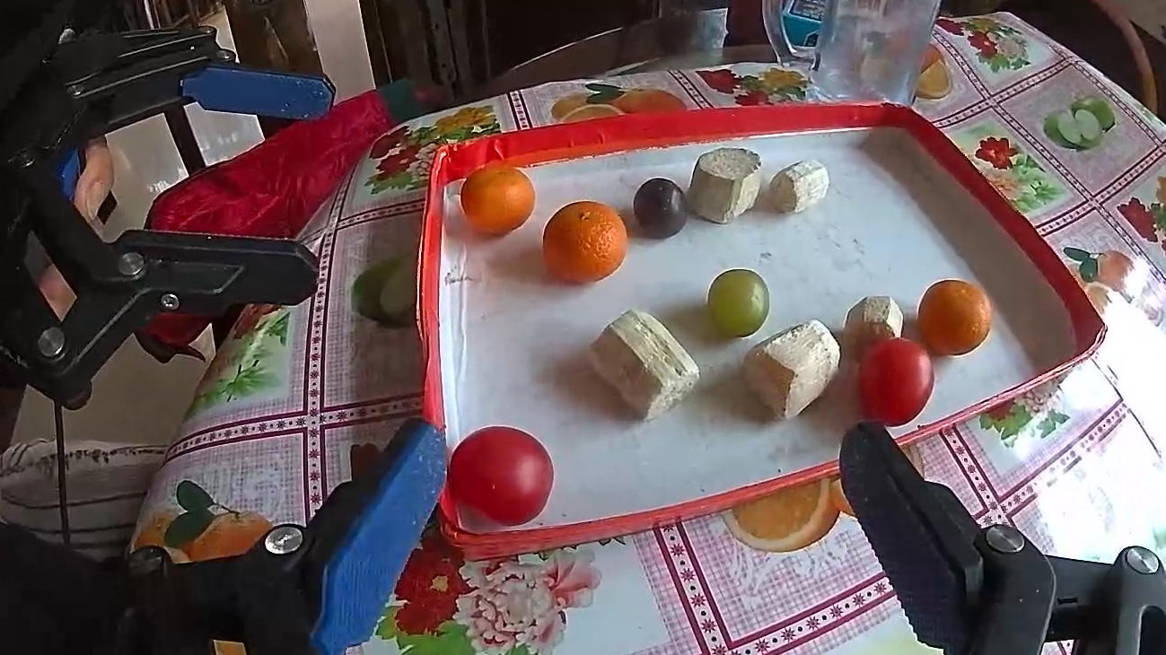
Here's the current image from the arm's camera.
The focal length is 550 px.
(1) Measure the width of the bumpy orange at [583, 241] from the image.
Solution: 36 mm
